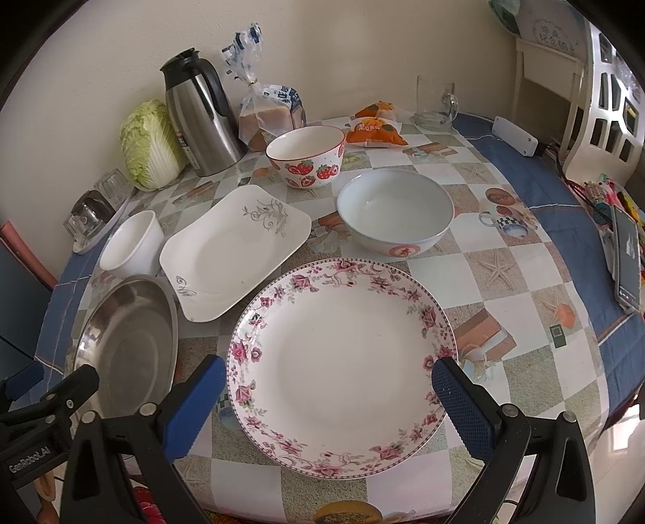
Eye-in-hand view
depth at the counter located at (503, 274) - 21.8 centimeters
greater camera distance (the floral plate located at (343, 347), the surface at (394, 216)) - the surface at (394, 216)
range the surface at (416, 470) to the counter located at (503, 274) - 21.0 centimeters
